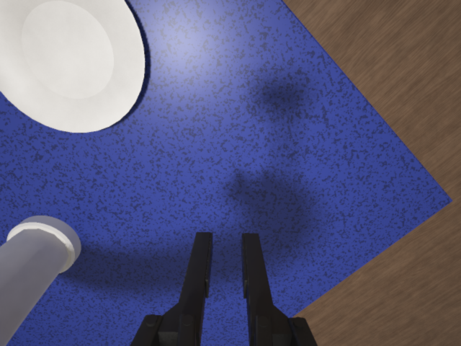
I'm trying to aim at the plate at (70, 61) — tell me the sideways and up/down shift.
17.1 cm to the left and 10.2 cm up.
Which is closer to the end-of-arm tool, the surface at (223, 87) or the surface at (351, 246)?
The surface at (223, 87).
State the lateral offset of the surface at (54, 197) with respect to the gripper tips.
23.5 cm to the left.
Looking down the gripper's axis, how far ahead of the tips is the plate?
17.0 cm.
